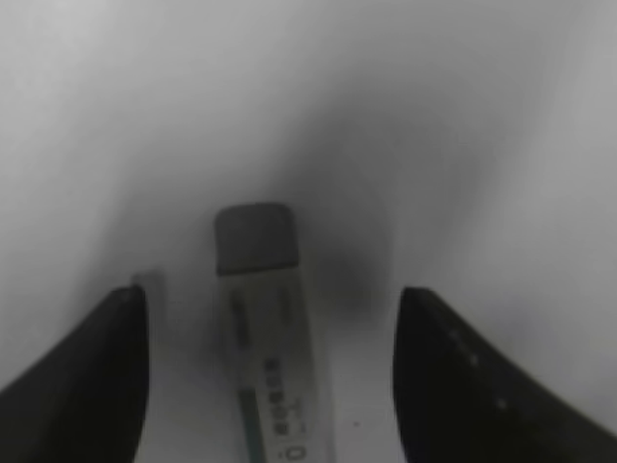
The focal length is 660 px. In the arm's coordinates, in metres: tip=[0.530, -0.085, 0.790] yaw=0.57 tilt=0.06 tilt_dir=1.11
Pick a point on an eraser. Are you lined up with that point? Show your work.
Eraser: at (272, 373)
Going straight down, the gripper lands at: (271, 356)
Offset right in the image ≈ 0.000 m
Offset up in the image ≈ 0.004 m
Image right, in the arm's axes = (cos(yaw), sin(yaw)) = (cos(0.57), sin(0.57)) = (0.842, 0.540)
Image up, in the arm's axes = (-sin(yaw), cos(yaw)) = (-0.540, 0.842)
Move = offset right · image right + offset up · image up = 0.000 · (0.842, 0.540) + 0.004 · (-0.540, 0.842) = (-0.002, 0.003) m
New position = tip + move = (0.530, -0.085) + (-0.002, 0.003) = (0.528, -0.082) m
Distance to move = √((-0.002)² + 0.003²) = 0.004 m
Lined up (within 0.02 m)? 0.004 < 0.02, so yes
